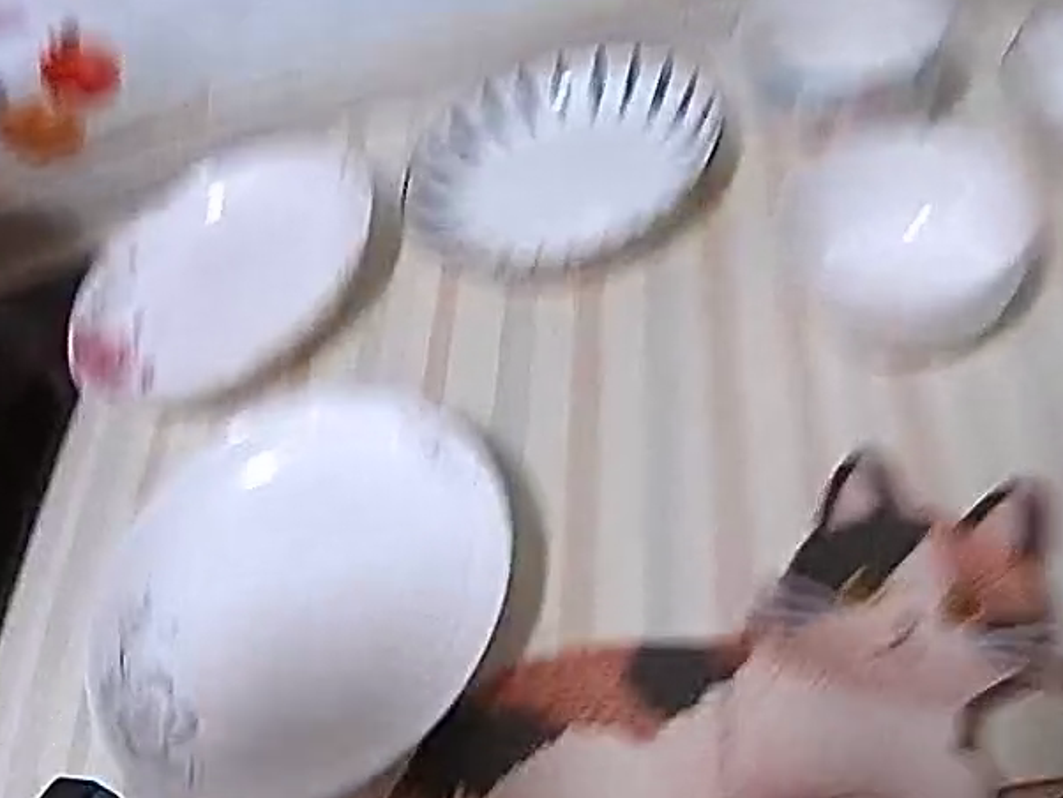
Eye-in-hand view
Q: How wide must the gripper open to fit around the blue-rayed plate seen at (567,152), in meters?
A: 0.187 meters
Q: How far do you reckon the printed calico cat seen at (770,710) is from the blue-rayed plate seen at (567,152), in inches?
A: 14.4 inches
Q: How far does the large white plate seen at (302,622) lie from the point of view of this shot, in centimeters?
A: 47.0 centimeters
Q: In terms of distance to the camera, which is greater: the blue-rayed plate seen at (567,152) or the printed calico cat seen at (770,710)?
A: the blue-rayed plate
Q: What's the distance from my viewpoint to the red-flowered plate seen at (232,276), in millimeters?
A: 637 millimeters
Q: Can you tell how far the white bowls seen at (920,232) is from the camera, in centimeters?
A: 49.5 centimeters
